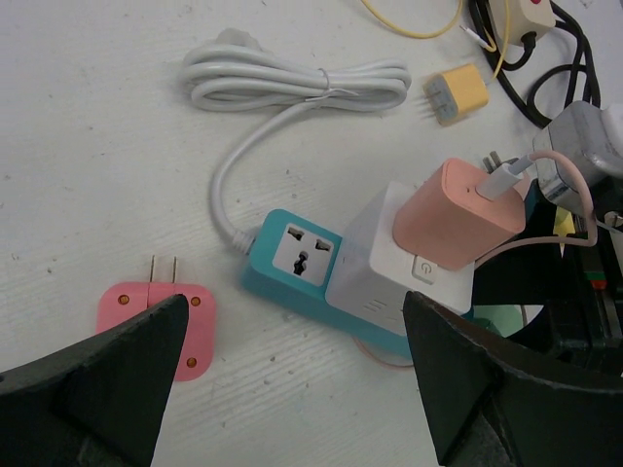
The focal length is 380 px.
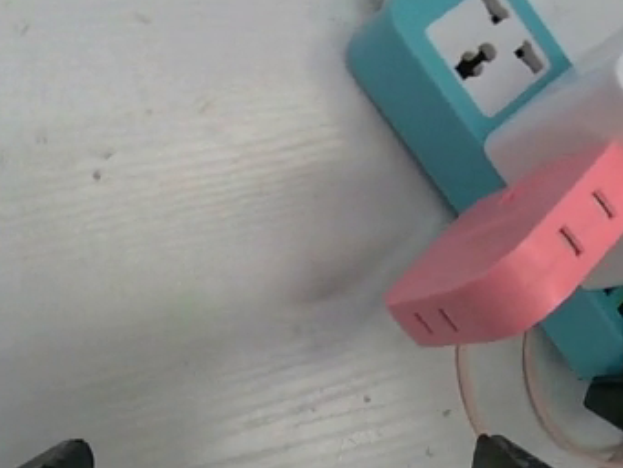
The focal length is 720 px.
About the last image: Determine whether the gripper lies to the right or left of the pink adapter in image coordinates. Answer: Left.
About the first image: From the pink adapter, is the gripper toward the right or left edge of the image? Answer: Left.
